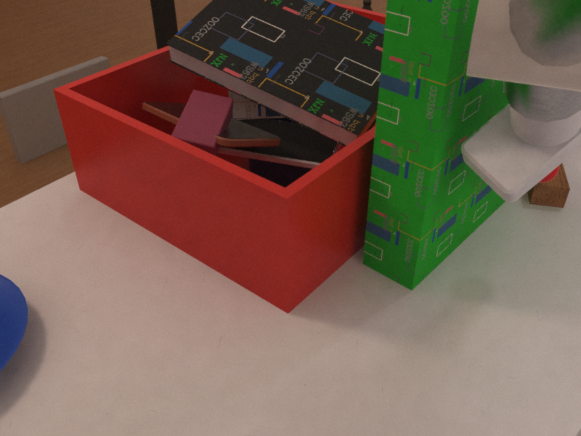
Q: is the book located at (290, 60) closer than 70 cm to the camera
Return JSON.
A: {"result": true}
Q: Guess how far the block located at (204, 120) is from the lens. [cm] Roughly is fine. Return JSON.
A: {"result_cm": 55}
Q: What's the camera depth reading for the spot at pixel (566, 267), in cm? Roughly is fine. Return JSON.
A: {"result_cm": 55}
Q: Distance, the book located at (290, 60) to the block located at (204, 120), in cm? Roughly is fine. Return JSON.
A: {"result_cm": 11}
Q: Find the distance between the spot at pixel (281, 223) and the camera. [cm] Roughly is fine. Return JSON.
A: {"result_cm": 45}
